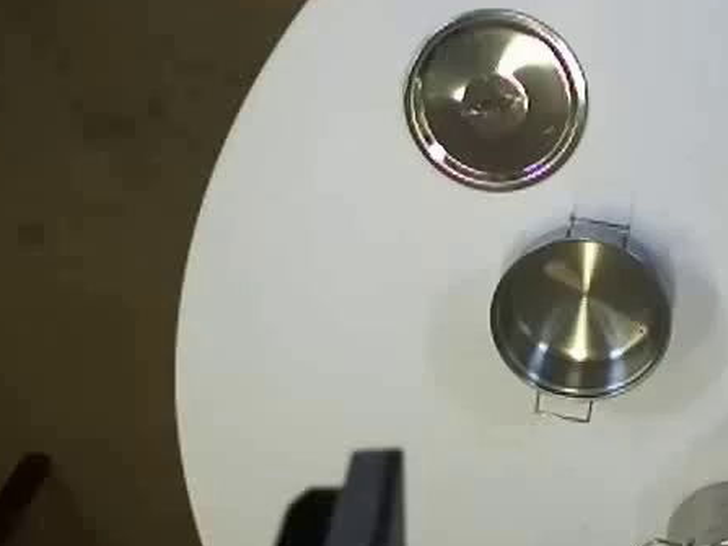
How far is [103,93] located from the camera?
67.39 inches

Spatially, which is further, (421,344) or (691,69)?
(421,344)

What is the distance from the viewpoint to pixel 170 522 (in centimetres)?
200.7

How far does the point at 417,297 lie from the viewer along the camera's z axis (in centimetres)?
71.2

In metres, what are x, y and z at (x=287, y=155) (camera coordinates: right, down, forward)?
(-0.043, -0.068, 0.718)

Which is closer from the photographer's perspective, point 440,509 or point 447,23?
point 447,23

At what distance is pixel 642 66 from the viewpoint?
620 millimetres

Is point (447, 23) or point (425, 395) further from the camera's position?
point (425, 395)

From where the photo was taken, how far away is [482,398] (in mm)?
722

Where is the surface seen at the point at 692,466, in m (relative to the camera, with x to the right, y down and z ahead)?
(0.199, 0.117, 0.699)

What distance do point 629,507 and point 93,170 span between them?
3.971 ft

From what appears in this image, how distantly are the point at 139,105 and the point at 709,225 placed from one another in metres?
1.19

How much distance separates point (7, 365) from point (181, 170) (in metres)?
0.48

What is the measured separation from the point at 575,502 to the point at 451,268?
0.559ft

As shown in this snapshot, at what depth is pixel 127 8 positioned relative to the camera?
1649mm

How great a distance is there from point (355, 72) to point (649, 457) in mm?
285

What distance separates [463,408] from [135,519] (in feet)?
4.60

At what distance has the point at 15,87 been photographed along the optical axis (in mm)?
1741

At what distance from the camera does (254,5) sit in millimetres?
1601

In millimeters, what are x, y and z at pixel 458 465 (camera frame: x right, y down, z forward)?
(60, 122, 746)

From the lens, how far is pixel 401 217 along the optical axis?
70.0cm
